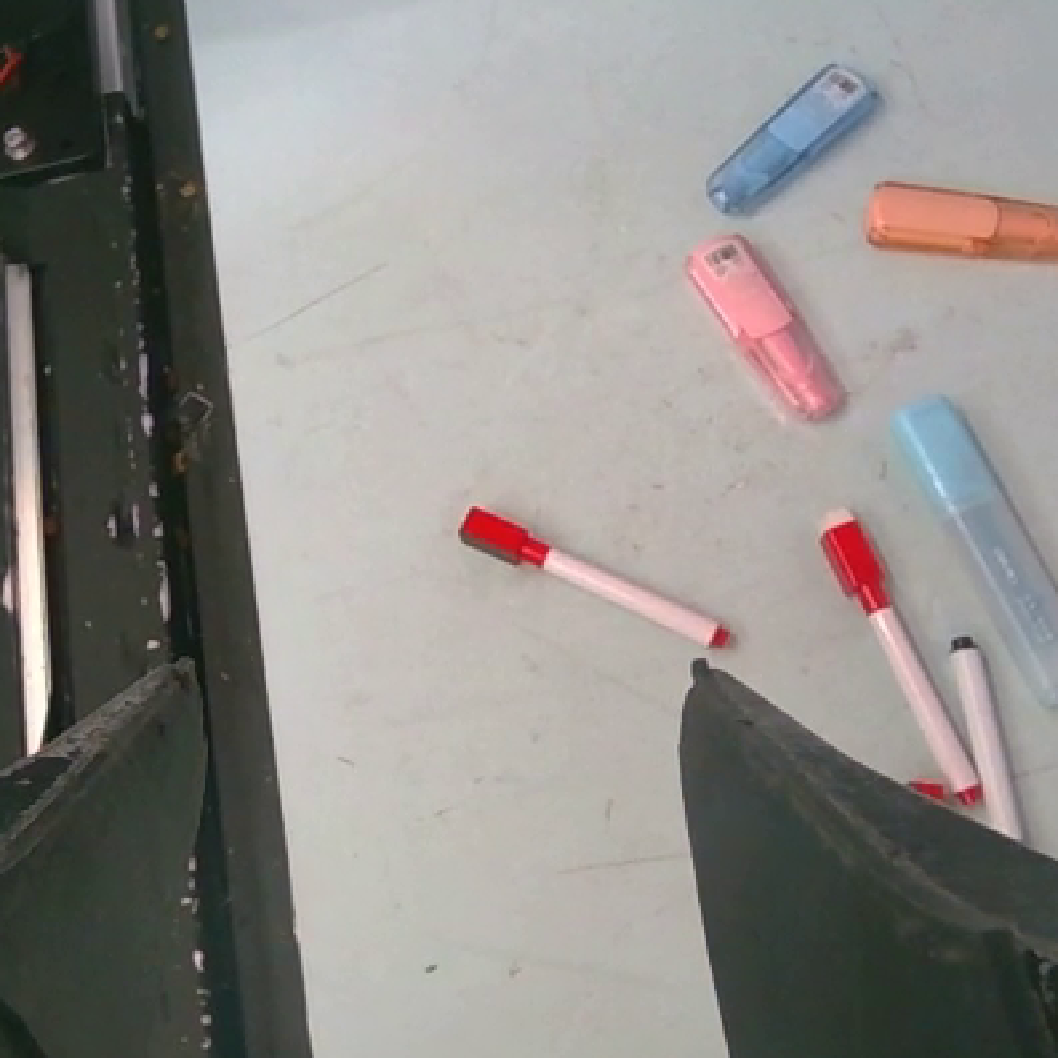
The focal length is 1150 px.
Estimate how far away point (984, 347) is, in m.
0.45
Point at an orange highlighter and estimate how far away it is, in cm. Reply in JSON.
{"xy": [926, 219], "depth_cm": 45.2}
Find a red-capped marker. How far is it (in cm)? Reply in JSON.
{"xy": [494, 534], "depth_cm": 42.7}
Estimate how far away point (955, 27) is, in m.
0.50
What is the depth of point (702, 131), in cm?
49.3
